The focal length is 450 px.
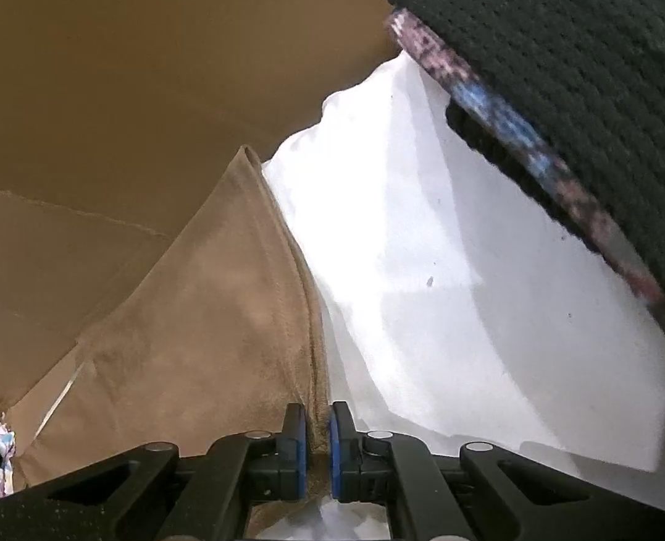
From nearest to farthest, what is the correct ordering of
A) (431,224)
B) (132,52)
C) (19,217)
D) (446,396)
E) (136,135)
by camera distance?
1. (446,396)
2. (431,224)
3. (132,52)
4. (136,135)
5. (19,217)

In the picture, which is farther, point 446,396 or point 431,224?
point 431,224

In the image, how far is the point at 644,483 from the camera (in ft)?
0.301

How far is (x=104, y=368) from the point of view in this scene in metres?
0.309

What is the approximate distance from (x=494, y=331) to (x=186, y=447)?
6.54 inches

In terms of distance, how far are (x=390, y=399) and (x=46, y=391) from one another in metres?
0.510

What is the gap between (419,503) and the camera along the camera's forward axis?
6.7 centimetres

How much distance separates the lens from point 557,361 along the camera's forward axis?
4.77 inches

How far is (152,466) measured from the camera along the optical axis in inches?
2.99

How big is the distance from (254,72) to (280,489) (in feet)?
0.664

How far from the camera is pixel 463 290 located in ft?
0.490

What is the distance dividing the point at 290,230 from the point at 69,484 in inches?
6.27

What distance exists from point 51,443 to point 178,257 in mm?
239

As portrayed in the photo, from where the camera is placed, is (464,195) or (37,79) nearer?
(464,195)

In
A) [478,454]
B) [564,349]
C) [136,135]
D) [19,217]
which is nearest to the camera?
[478,454]

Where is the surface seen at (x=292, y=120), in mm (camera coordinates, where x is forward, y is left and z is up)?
(258, 22, 87)

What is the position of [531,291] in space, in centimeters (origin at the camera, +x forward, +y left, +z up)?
(13.3, -6.2, -0.6)

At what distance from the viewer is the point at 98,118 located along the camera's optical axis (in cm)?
21.7

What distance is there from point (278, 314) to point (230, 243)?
0.203ft

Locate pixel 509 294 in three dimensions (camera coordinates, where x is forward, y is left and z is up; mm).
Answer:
(138, -56, -7)

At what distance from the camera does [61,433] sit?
336 mm

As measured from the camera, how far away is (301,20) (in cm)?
20.2

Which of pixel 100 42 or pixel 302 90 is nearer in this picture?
pixel 100 42
